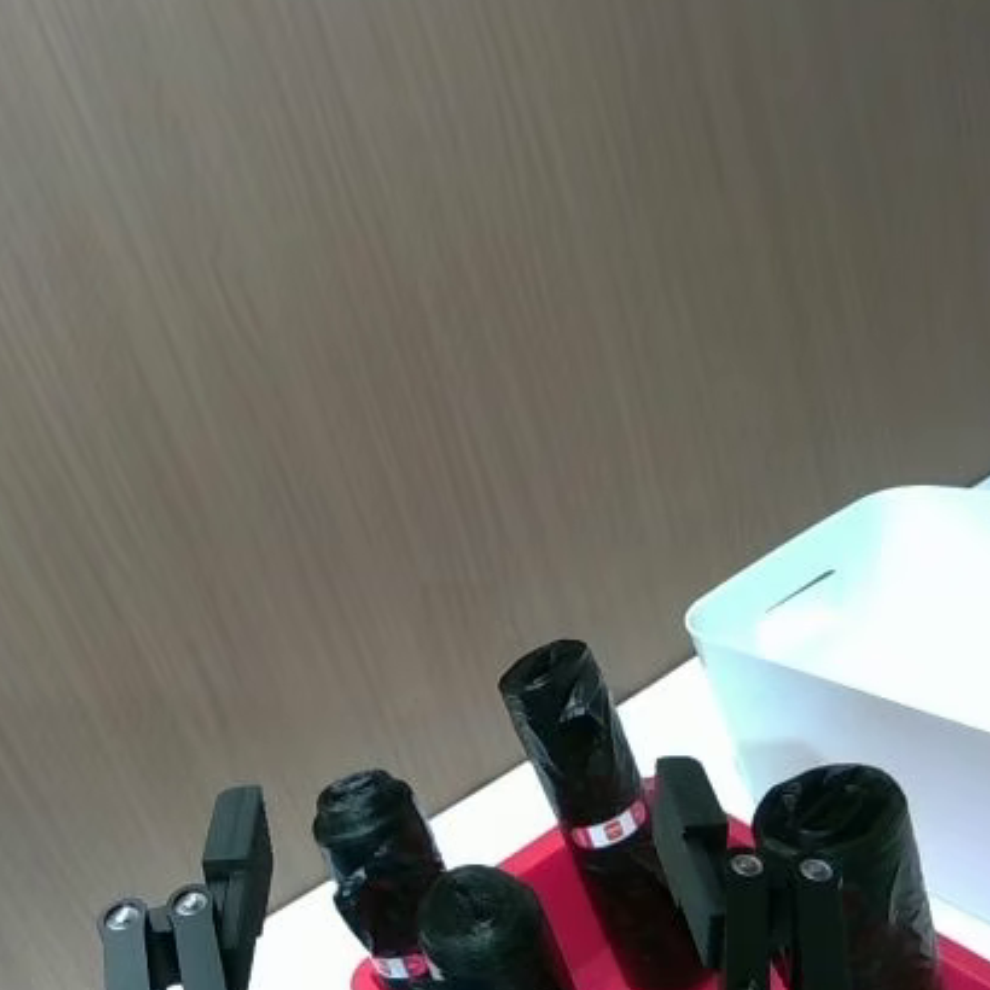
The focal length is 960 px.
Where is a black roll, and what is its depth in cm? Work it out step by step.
Position in the image: (484, 933)
Endpoints: (421, 933), (551, 933)
Apparent size = 551 − 421 = 130 px
Real size ≈ 3.9 cm
Depth = focal length × real size / apparent size = 960 × 3.9 / 130 = 28.8 cm
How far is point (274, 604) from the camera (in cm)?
55.0
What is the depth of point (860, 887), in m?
0.26
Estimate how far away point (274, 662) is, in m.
0.55
